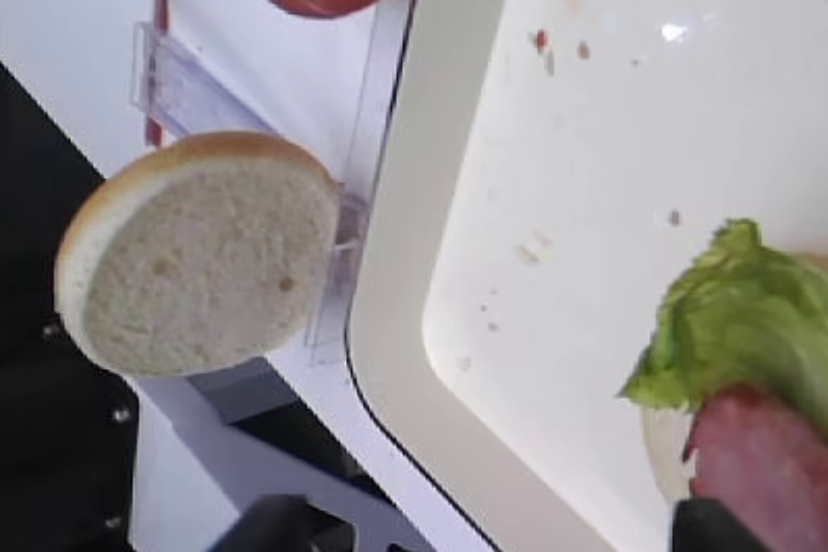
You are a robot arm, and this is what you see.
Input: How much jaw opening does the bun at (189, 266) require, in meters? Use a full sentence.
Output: A grasp on the bun at (189, 266) requires a jaw opening of about 0.086 m.
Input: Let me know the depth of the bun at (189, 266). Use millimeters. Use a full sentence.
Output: In this image, the depth of the bun at (189, 266) is roughly 314 mm.
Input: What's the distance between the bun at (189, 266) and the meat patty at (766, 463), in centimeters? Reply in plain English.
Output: Straight-line distance, the bun at (189, 266) to the meat patty at (766, 463): 19.1 cm.
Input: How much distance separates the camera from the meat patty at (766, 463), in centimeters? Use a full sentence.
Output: Relative to the camera, the meat patty at (766, 463) sits at a depth of 20.1 cm.
